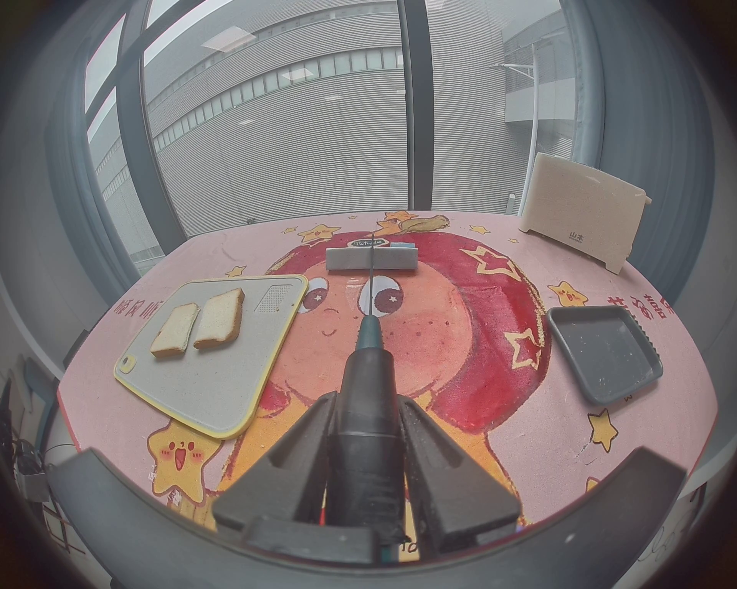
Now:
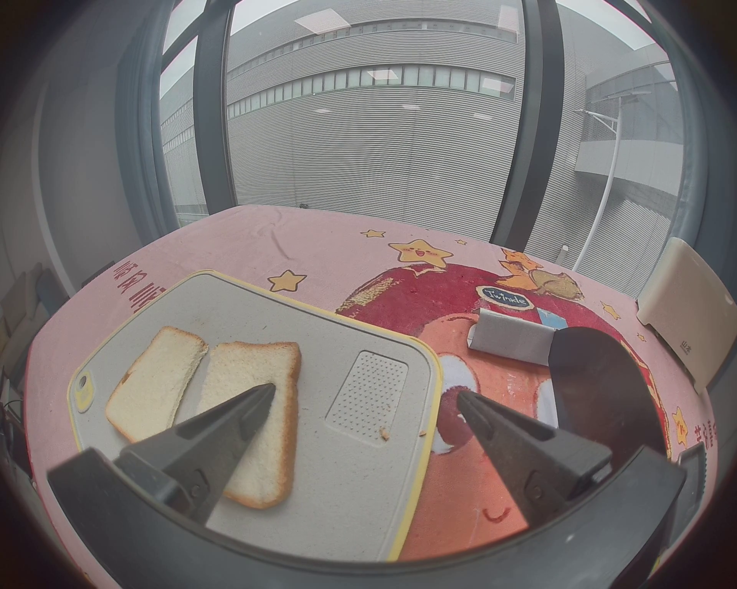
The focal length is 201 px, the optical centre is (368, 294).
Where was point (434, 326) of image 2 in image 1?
[312, 268]
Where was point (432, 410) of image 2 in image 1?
[299, 296]
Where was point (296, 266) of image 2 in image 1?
[240, 263]
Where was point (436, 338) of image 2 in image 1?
[312, 272]
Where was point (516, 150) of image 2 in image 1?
[408, 127]
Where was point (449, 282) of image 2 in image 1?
[330, 245]
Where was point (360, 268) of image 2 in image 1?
[277, 252]
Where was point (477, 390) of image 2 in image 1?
[327, 287]
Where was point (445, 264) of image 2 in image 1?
[332, 235]
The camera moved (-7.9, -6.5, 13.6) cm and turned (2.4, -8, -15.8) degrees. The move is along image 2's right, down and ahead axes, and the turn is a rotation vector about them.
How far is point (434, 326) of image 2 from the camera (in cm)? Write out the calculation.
Same point in image 1: (312, 268)
Lens distortion: small
Without the rotation = (312, 268) rotated by (-2.4, 8, 15.8) degrees = (349, 267)
Parallax in x = 349 - 434 = -85 px
Pixels from centre = 349 - 368 = -19 px
Depth = (focal length * move right - pixels from centre * move ahead) / parallax = (201 * (-7.9) - (-19) * 13.6) / (-85) = (-1587.9 - (-258.4)) / (-85) = -1329.5 / (-85) = 15.6 cm
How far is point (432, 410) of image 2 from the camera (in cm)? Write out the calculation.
Same point in image 1: (299, 296)
Lens distortion: too large to triangulate
Estimated depth ≈ 9.4 cm
